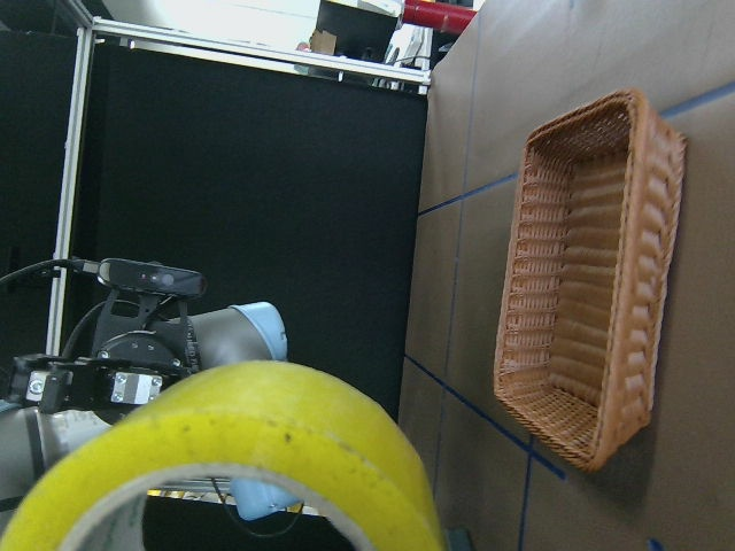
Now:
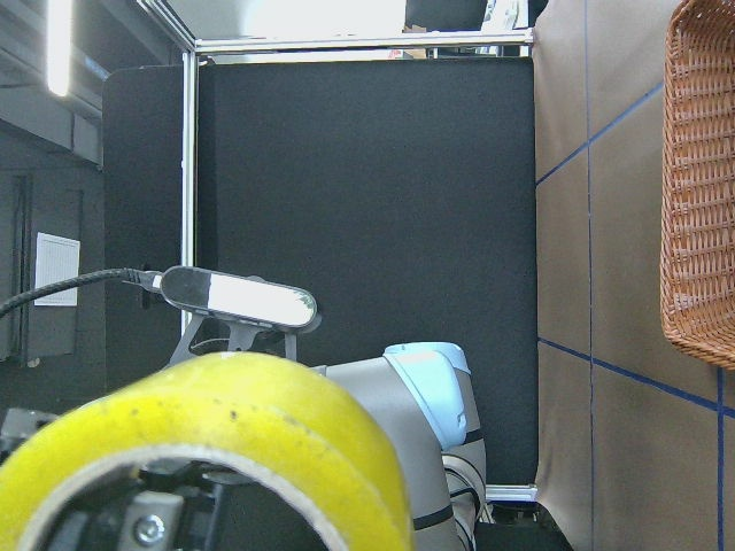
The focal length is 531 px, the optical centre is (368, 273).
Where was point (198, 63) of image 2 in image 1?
[94, 41]
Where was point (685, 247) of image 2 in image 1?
[517, 323]
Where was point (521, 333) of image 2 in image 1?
[390, 348]
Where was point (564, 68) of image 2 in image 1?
[452, 121]
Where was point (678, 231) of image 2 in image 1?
[513, 309]
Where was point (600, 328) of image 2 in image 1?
[453, 361]
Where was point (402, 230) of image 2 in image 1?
[291, 240]
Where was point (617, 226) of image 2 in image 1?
[475, 278]
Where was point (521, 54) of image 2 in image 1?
[419, 92]
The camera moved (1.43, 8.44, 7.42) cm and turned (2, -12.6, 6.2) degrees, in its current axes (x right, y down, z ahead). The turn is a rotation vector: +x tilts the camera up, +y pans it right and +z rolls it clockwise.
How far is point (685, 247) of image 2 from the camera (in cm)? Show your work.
Same point in image 1: (517, 323)
Lens distortion: small
Corrected for the turn = (517, 323) rotated by (-2, 12.6, -6.2) degrees = (660, 323)
Parallax in y = 323 - 247 = 76 px
Pixels from centre = 323 - 273 = 50 px
Depth = (focal length × move down - pixels from centre × move ahead) / parallax = (531 × 8.44 - 50 × 7.42) / 76 = (4481.64 - 371) / 76 = 4110.64 / 76 = 54.1 cm
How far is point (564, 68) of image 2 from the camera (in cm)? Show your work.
Same point in image 1: (452, 121)
Lens distortion: small
Corrected for the turn = (452, 121) rotated by (-2, 12.6, -6.2) degrees = (559, 118)
Parallax in y = 118 - 68 = 50 px
Pixels from centre = 118 - 273 = -155 px
Depth = (focal length × move down - pixels from centre × move ahead) / parallax = (531 × 8.44 - (-155) × 7.42) / 50 = (4481.64 - (-1150.1)) / 50 = 5631.74 / 50 = 112.6 cm
